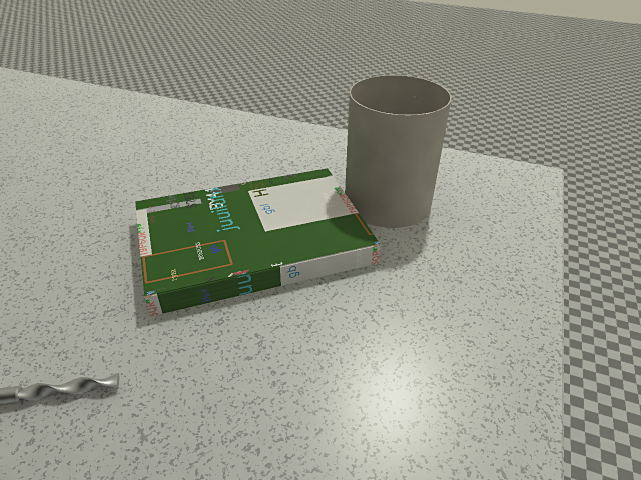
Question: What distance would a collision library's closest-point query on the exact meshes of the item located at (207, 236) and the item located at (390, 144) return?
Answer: 0.4 cm

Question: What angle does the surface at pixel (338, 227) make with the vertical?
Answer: 90°

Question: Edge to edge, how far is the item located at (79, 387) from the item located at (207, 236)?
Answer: 5.7 cm

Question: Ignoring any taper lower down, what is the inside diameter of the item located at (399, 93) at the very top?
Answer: 8.8 cm

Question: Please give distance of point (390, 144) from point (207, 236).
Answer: 17.7 cm

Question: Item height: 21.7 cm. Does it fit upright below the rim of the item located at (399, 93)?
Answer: no

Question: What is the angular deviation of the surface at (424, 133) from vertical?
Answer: 0°

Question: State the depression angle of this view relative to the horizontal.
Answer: 39°

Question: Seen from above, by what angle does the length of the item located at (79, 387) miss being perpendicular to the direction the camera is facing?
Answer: 10°

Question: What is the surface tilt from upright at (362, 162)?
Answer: 0°

